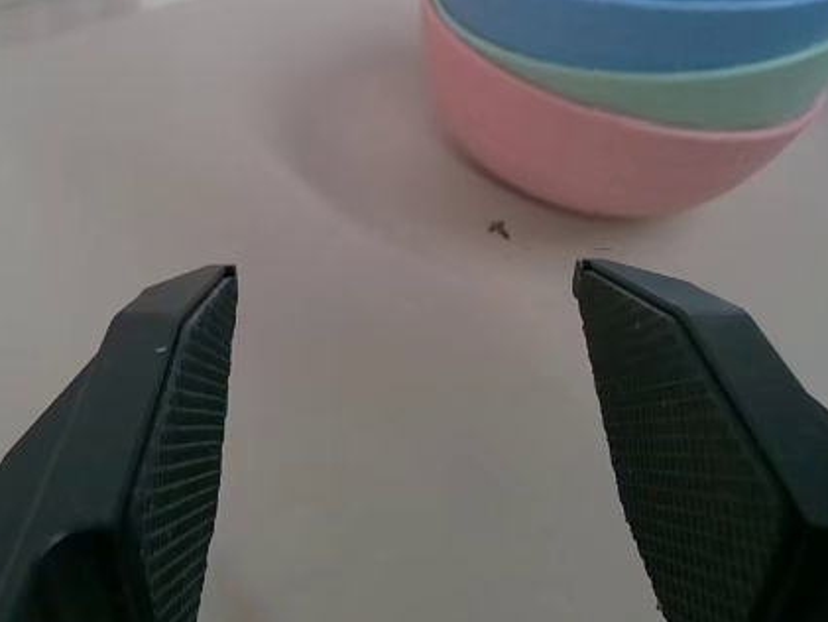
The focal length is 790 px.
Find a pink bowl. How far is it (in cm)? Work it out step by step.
Position in the image: (589, 160)
Edge pixels: (431, 78), (757, 170)
Apparent size = √((757 − 431)² + (170 − 78)²) = 339 px
Actual size ≈ 10.1 cm
Distance from the camera = focal length × actual size ÷ apparent size = 790 × 10.1 ÷ 339 = 23.5 cm
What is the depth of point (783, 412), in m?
0.07
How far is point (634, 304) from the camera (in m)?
0.09
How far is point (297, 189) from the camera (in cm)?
26.2
